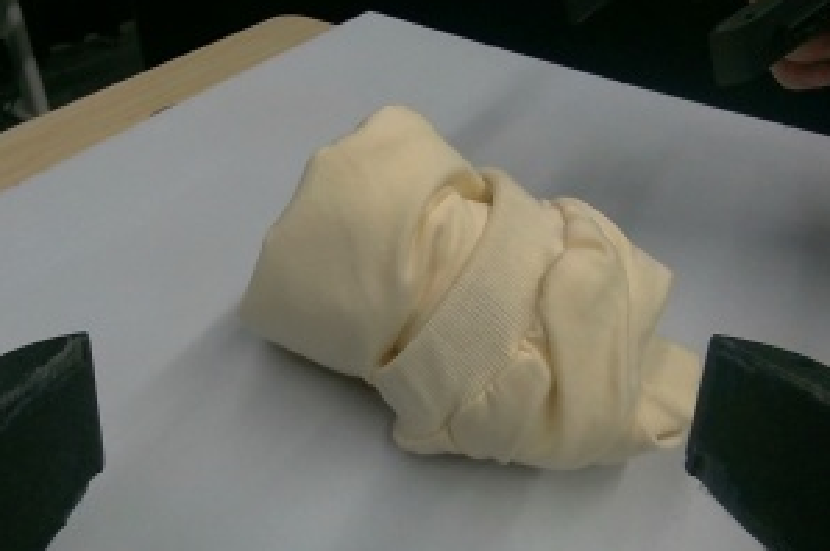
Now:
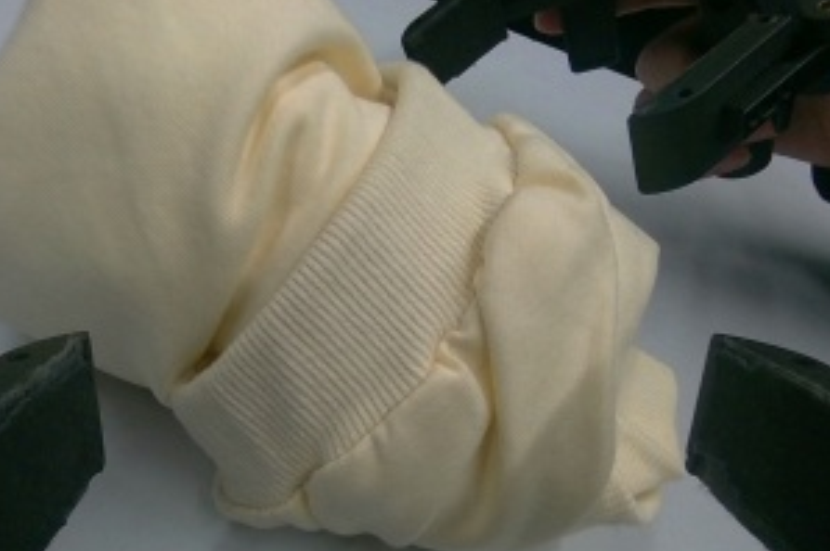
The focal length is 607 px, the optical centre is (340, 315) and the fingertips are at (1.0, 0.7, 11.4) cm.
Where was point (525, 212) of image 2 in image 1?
[568, 265]
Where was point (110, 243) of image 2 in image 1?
[344, 295]
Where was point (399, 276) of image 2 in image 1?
[497, 305]
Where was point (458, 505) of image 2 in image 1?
[536, 431]
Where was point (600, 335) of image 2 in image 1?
[618, 332]
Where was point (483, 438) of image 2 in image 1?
[549, 391]
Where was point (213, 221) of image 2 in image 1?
[397, 281]
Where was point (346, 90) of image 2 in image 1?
[463, 201]
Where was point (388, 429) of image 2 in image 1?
[494, 387]
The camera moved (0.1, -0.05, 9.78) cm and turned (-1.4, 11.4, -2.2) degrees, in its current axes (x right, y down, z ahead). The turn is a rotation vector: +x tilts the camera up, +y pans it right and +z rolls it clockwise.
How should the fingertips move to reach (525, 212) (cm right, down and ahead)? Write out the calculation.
In image 1: (568, 265)
Lens distortion: small
With the camera's turn undone = (568, 265) rotated by (1.4, -11.4, 2.2) degrees = (440, 259)
Disparity in x = 440 - 525 = -85 px
Pixels from centre = 440 - 340 = 100 px
Depth = (focal length × move right - pixels from centre × move ahead) / disparity = (607 × 0.1 - 100 × 9.78) / (-85) = (60.7 - 978) / (-85) = -917.3 / (-85) = 10.8 cm
Right of the camera = (x - centre x) × depth / focal length = (525 - 340) × 10.8 / 607 = 3.3 cm
Down from the camera = (y - centre y) × depth / focal length = (212 - 315) × 10.8 / 607 = -1.8 cm
Offset = (right, down, depth) - fingertips = (3.3, -1.8, 10.8) - (1.0, 0.7, 11.4) = (2.3, -2.5, -0.6) cm
If I closed now, would that point be between the fingertips? no
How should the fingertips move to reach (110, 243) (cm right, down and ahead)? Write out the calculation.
In image 1: (344, 295)
Lens distortion: small
With the camera's turn undone = (344, 295) rotated by (1.4, -11.4, 2.2) degrees = (223, 277)
Disparity in x = 223 - 110 = 113 px
Pixels from centre = 223 - 340 = -117 px
Depth = (focal length × move right - pixels from centre × move ahead) / disparity = (607 × 0.1 - (-117) × 9.78) / 113 = (60.7 - (-1144.26)) / 113 = 1204.96 / 113 = 10.7 cm
Right of the camera = (x - centre x) × depth / focal length = (110 - 340) × 10.7 / 607 = -4.1 cm
Down from the camera = (y - centre y) × depth / focal length = (243 - 315) × 10.7 / 607 = -1.3 cm
Offset = (right, down, depth) - fingertips = (-4.1, -1.3, 10.7) - (1.0, 0.7, 11.4) = (-5.1, -2.0, -0.7) cm
If I closed now, would that point be between the fingertips? no
